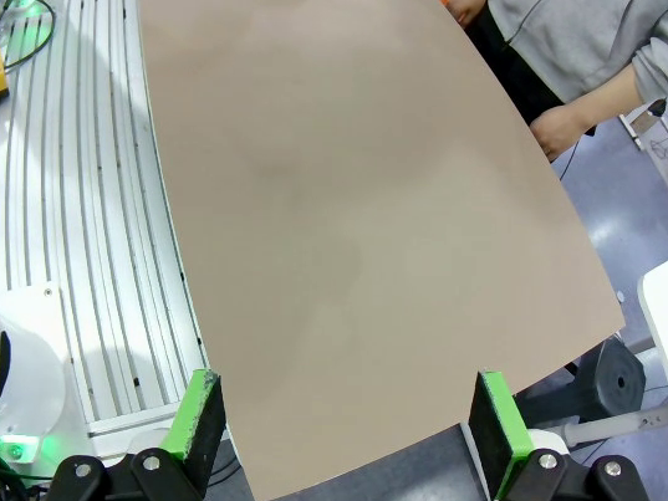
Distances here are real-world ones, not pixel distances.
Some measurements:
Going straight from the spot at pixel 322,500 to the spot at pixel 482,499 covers 0.55 meters.
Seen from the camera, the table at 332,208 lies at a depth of 0.51 meters.
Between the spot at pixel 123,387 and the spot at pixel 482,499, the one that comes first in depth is the spot at pixel 123,387.
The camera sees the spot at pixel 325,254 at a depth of 0.48 meters.
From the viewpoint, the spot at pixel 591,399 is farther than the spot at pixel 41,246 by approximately 0.59 meters.
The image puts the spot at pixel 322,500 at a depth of 1.15 meters.
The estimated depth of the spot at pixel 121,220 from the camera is 0.58 meters.
